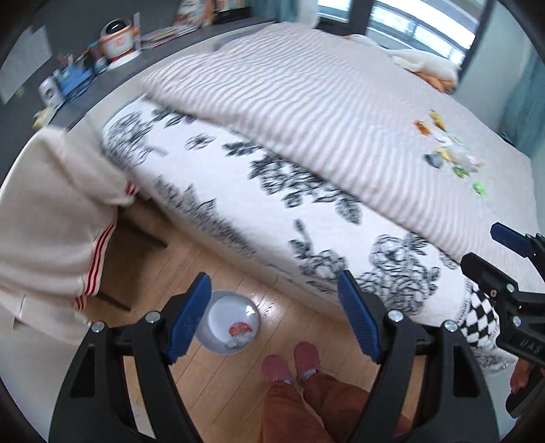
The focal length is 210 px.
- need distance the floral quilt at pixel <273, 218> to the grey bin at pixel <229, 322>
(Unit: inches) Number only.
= 25.3
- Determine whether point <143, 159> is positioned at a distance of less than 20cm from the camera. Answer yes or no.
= no
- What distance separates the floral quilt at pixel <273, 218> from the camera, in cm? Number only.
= 37.4
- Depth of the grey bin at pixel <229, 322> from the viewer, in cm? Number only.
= 80.6
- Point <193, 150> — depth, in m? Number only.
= 0.422
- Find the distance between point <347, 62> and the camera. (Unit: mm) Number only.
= 683
